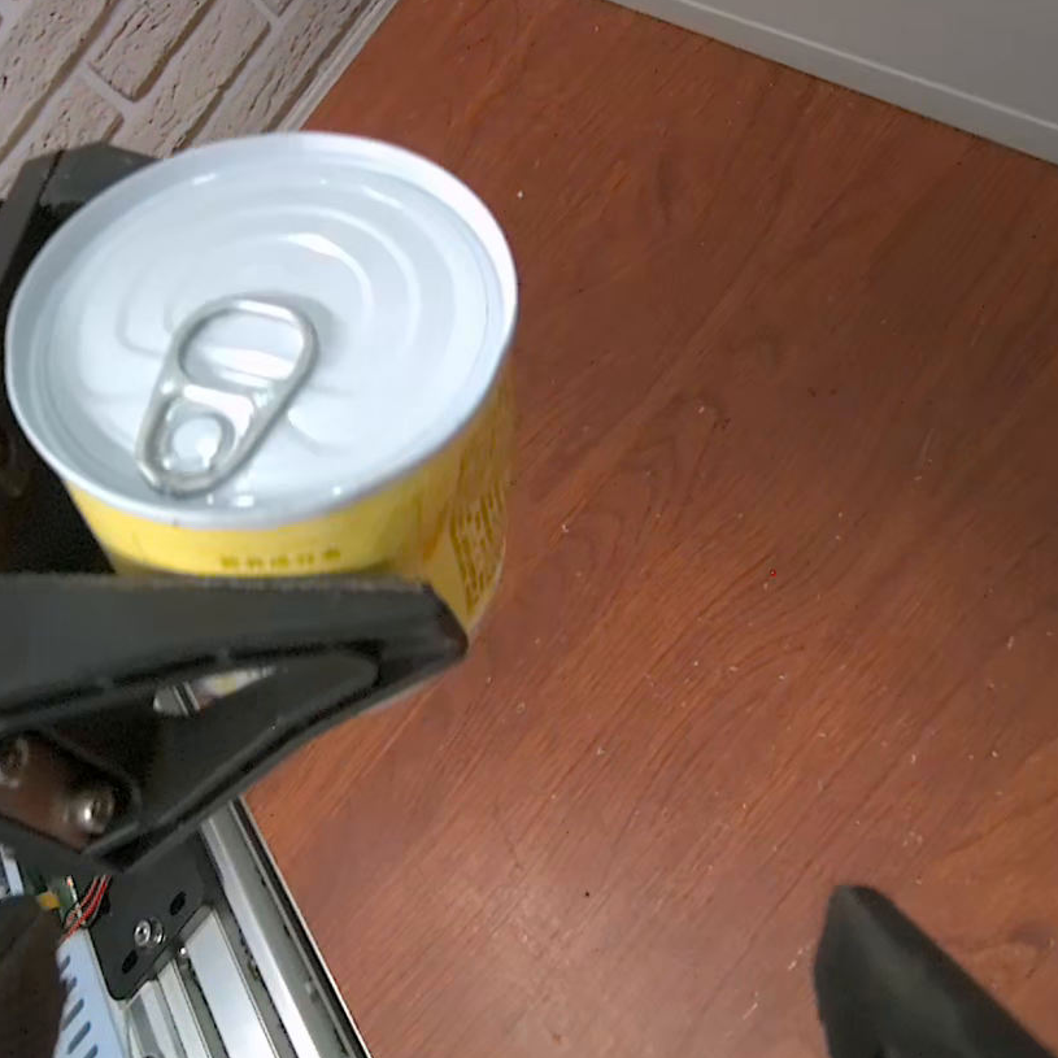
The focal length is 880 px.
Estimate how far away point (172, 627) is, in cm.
11.9
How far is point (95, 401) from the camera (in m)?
0.125
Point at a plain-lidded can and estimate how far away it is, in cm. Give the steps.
Location: (265, 310)
Endpoints: (232, 575), (307, 133)
Size in pixels = sqrt((307 - 232)**2 + (575 - 133)**2) = 448 px
Actual size ~ 7.1 cm
Distance = focal length * actual size / size in pixels = 880 * 7.1 / 448 = 13.9 cm
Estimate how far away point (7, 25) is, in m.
0.541
